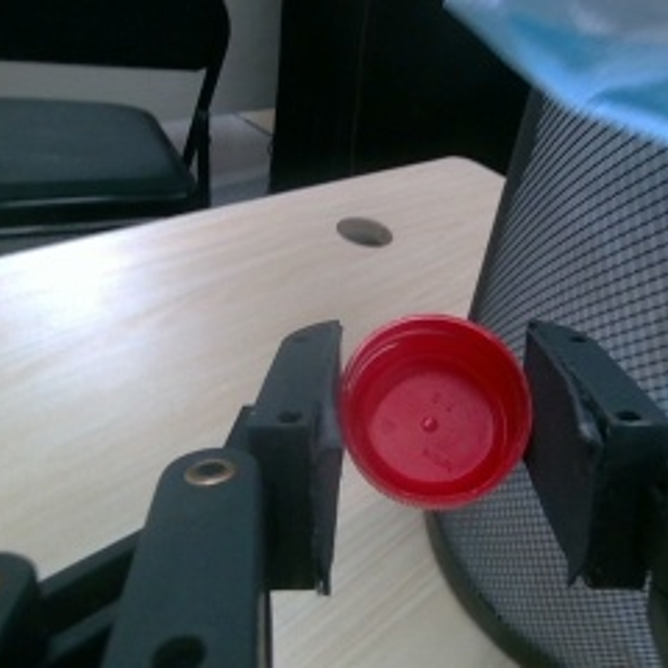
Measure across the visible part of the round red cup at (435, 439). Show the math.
True size ≈ 3.0 cm
Edge pixels: (435, 315), (435, 507)
Size in the image = 507 - 315 = 192 px
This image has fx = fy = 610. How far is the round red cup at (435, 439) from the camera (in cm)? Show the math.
Depth = focal length · true size / size in the image = 610 · 3.0 / 192 = 9.5 cm
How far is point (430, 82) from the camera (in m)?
1.581
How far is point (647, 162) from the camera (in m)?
0.152
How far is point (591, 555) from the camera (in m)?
0.079
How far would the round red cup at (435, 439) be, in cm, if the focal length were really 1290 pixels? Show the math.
Depth = focal length · true size / size in the image = 1290 · 3.0 / 192 = 20.2 cm
